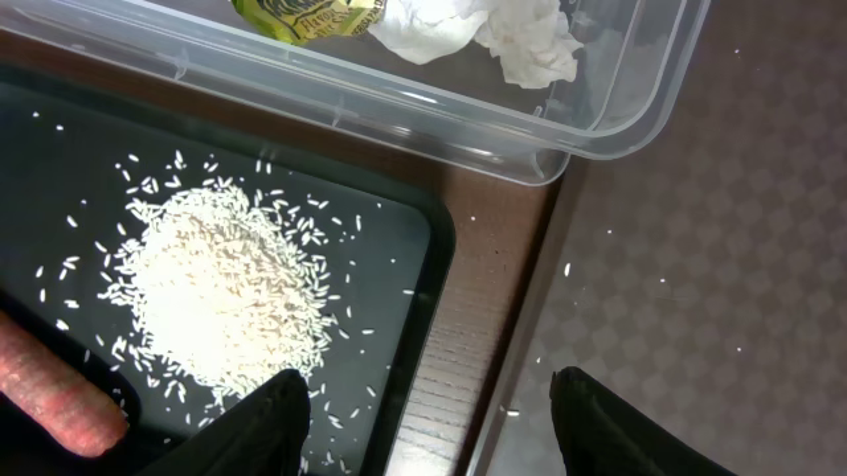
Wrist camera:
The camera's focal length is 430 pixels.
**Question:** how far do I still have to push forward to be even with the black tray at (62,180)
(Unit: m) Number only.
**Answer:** 0.145

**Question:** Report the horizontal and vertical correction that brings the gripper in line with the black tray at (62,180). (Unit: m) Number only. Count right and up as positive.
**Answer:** [-0.193, +0.001]

